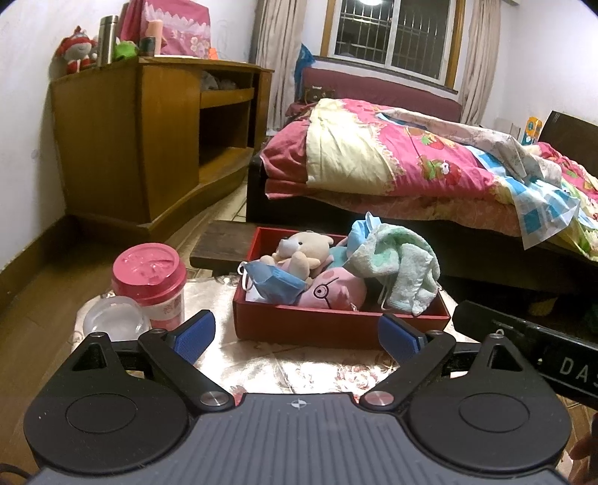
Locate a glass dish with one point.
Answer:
(111, 320)

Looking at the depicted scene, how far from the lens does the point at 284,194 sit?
1.951ft

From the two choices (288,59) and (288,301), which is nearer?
(288,301)

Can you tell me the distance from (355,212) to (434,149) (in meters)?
0.248

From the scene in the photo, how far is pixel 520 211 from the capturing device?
0.529 meters

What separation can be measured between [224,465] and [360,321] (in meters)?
0.303

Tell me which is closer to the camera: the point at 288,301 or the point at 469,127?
the point at 288,301

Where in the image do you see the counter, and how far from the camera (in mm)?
[299, 367], 326 mm

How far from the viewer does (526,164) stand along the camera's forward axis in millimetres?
580

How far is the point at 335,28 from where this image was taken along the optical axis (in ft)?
7.496

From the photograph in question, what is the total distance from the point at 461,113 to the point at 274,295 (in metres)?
3.110

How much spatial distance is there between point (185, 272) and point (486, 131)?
0.810 m

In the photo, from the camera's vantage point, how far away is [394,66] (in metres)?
2.458

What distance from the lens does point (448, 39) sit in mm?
2089

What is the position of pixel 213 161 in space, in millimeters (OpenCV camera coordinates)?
(-420, -450, 1292)

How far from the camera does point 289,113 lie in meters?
2.269

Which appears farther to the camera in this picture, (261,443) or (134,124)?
(134,124)

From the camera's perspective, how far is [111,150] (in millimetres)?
648

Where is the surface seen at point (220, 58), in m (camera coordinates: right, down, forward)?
(-0.632, -1.578, 1.799)
